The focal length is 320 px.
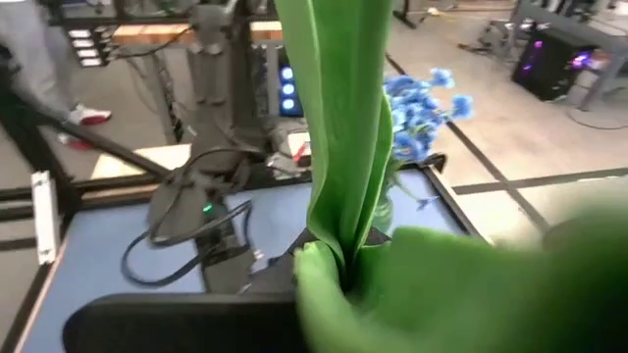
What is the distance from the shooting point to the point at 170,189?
0.335m

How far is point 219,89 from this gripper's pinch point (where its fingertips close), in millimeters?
338

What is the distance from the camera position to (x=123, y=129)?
2327mm

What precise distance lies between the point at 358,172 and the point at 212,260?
325 mm

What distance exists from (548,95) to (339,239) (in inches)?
138.58

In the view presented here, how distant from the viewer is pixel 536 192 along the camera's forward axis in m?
1.924

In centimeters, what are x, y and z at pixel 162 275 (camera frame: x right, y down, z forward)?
(-24.9, 16.8, 52.5)

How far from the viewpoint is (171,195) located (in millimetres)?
333

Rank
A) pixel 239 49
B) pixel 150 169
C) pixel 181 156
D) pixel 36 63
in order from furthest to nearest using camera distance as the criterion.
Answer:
pixel 36 63
pixel 181 156
pixel 150 169
pixel 239 49

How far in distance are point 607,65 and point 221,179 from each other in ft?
11.381

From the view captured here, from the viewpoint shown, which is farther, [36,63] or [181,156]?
[36,63]

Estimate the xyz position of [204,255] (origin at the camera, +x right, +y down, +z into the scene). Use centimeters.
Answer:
(-12.8, 9.7, 37.5)

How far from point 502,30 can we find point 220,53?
444.9 centimetres

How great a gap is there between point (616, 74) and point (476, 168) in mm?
1692

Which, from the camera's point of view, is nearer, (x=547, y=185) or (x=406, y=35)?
(x=547, y=185)

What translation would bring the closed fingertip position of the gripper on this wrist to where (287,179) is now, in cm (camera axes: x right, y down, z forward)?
(-6.4, -0.5, 57.7)

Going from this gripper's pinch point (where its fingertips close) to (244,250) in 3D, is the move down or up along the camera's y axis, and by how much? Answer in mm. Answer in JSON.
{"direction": "down", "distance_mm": 69}

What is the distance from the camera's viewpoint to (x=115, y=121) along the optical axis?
2.414 m

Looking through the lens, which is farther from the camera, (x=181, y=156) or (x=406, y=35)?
(x=406, y=35)

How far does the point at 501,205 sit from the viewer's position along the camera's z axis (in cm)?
183.3

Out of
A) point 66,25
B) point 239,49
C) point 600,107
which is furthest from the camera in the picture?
point 600,107

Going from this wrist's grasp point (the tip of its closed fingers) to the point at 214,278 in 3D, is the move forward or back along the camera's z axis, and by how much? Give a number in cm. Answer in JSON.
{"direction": "forward", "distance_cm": 24.7}

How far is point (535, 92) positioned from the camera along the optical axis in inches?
115.37

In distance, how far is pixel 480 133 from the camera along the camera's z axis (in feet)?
7.911

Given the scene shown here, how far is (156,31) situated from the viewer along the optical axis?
1.408 metres

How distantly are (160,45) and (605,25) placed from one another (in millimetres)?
3526

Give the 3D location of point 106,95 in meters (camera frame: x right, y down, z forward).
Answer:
(-1.773, -0.669, 2.711)
